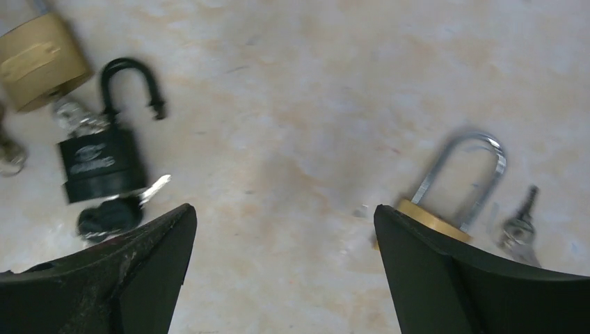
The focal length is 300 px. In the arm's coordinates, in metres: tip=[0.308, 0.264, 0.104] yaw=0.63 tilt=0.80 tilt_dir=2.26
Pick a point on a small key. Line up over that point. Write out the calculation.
Small key: pixel (518, 223)
Going straight down, the gripper lands at: (295, 187)
Offset right in the image: about 0.170 m
Offset up in the image: about -0.025 m
Image right, in the arm's axes = (cos(yaw), sin(yaw)) = (cos(0.63), sin(0.63)) = (0.808, 0.589)
Image up, in the arm's axes = (-sin(yaw), cos(yaw)) = (-0.589, 0.808)
Move = offset right * image right + offset up * image up = 0.170 * (0.808, 0.589) + (-0.025) * (-0.589, 0.808) = (0.152, 0.080) m
Goal = tip + move = (0.308, 0.264) + (0.152, 0.080) = (0.460, 0.344) m
Distance to move = sqrt(0.152^2 + 0.080^2) = 0.172 m
Already lined up (within 0.02 m)? 0.172 >= 0.02, so no
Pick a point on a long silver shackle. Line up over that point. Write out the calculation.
Long silver shackle: pixel (458, 181)
Going straight down, the gripper lands at: (295, 187)
Offset right in the image: about 0.125 m
Offset up in the image: about 0.007 m
Image right, in the arm's axes = (cos(yaw), sin(yaw)) = (cos(0.63), sin(0.63)) = (0.808, 0.589)
Image up, in the arm's axes = (-sin(yaw), cos(yaw)) = (-0.589, 0.808)
Move = offset right * image right + offset up * image up = 0.125 * (0.808, 0.589) + 0.007 * (-0.589, 0.808) = (0.097, 0.079) m
Goal = tip + move = (0.308, 0.264) + (0.097, 0.079) = (0.405, 0.343) m
Distance to move = sqrt(0.097^2 + 0.079^2) = 0.125 m
Already lined up (within 0.02 m)? 0.125 >= 0.02, so no
